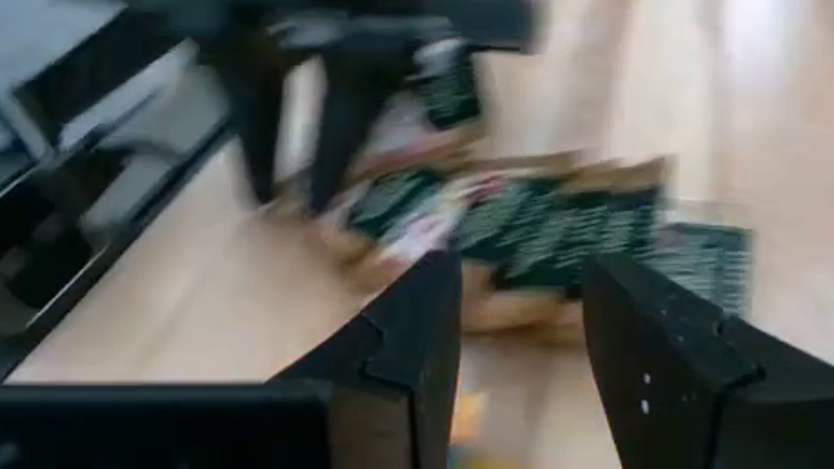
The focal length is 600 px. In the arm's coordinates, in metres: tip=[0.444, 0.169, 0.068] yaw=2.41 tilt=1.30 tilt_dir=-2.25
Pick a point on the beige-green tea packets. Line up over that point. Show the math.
Beige-green tea packets: at (535, 224)
Going straight down, the gripper lands at: (565, 454)
Gap right in the picture ≈ 0.001 m
Gap up in the picture ≈ 0.067 m
Picture right, in the arm's axes = (cos(yaw), sin(yaw)) = (cos(2.41), sin(2.41)) = (-0.744, 0.668)
Picture up, in the arm's axes = (-sin(yaw), cos(yaw)) = (-0.668, -0.744)
Move = gap right × picture right + gap up × picture up = 0.001 × (-0.744, 0.668) + 0.067 × (-0.668, -0.744) = (-0.046, -0.049) m
New position = tip + move = (0.444, 0.169) + (-0.046, -0.049) = (0.398, 0.120) m
Length of the move = √((-0.046)² + (-0.049)²) = 0.067 m
Lined up before the move (within 0.02 m)? 0.067 ≥ 0.02, so no
